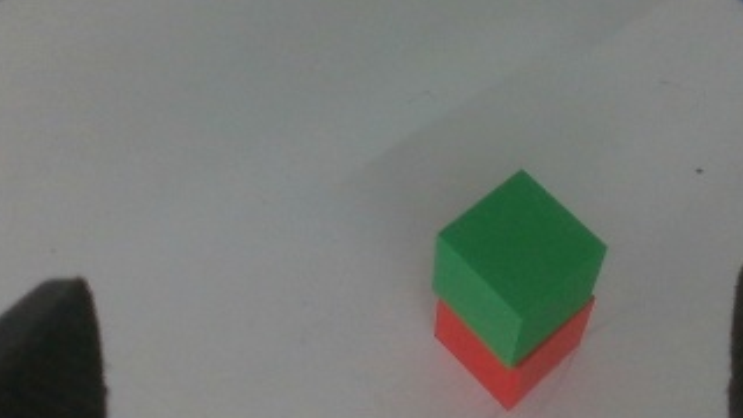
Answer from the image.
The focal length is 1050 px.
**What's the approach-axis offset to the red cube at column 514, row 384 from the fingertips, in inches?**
10.8 in ahead.

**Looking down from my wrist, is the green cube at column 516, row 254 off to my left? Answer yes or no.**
no

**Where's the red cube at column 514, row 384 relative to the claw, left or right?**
That's right.

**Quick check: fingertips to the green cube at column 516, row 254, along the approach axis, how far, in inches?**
9.8 in forward.

